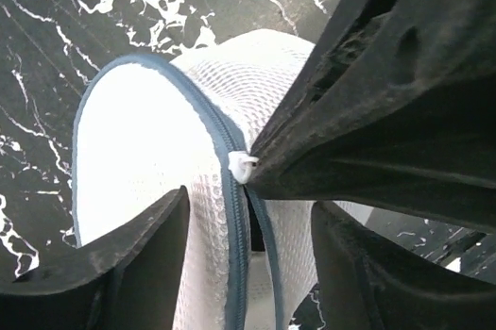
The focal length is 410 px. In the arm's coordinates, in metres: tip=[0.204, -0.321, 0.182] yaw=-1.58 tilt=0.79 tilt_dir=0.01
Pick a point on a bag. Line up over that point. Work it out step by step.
Bag: at (173, 116)
Going straight down, the gripper lands at: (247, 199)
Error right in the picture ~ -0.027 m
Error up in the picture ~ 0.031 m
Picture right, in the arm's axes = (cos(yaw), sin(yaw)) = (cos(-1.58), sin(-1.58)) = (-0.009, -1.000)
Picture up, in the arm's axes = (-sin(yaw), cos(yaw)) = (1.000, -0.009)
Move = error right * picture right + error up * picture up = -0.027 * (-0.009, -1.000) + 0.031 * (1.000, -0.009) = (0.031, 0.027) m
Goal = tip + move = (0.204, -0.321) + (0.031, 0.027) = (0.235, -0.294) m
Length of the move = sqrt(0.031**2 + 0.027**2) = 0.041 m
Already lined up (within 0.02 m)? 0.041 >= 0.02, so no
